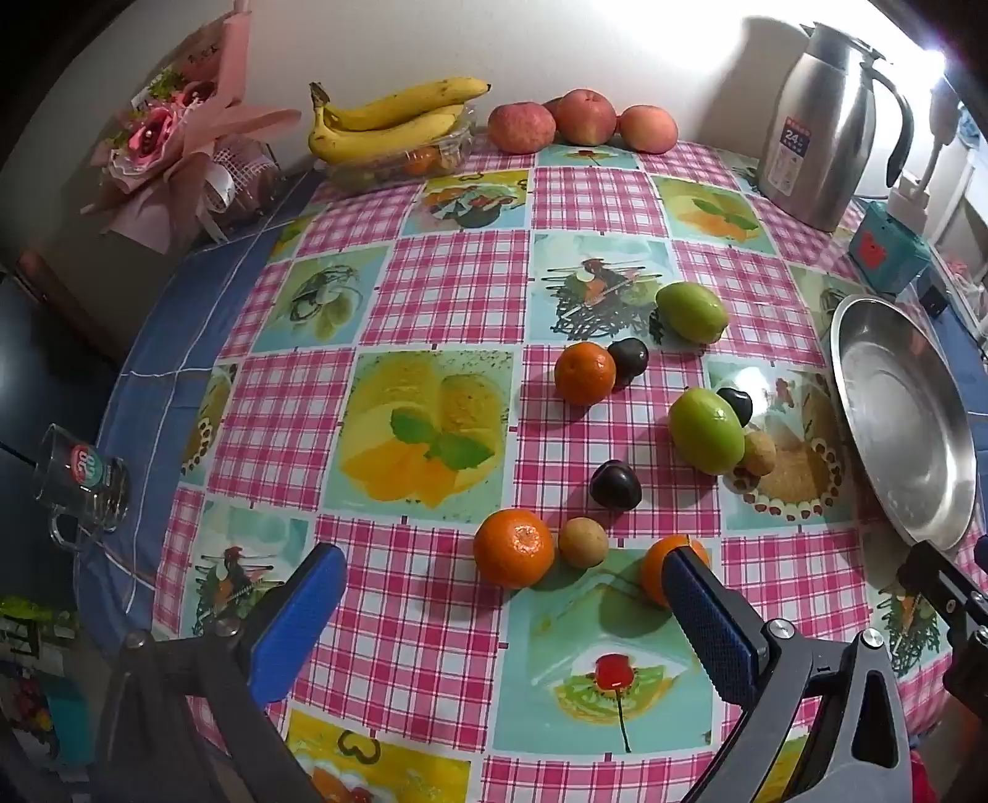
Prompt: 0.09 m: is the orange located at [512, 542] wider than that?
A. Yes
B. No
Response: B

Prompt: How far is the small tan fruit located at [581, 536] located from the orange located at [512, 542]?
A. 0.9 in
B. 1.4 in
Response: B

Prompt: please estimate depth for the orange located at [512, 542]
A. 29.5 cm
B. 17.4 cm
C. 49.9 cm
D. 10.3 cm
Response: B

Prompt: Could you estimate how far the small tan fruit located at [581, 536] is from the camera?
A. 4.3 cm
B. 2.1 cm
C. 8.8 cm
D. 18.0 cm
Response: D

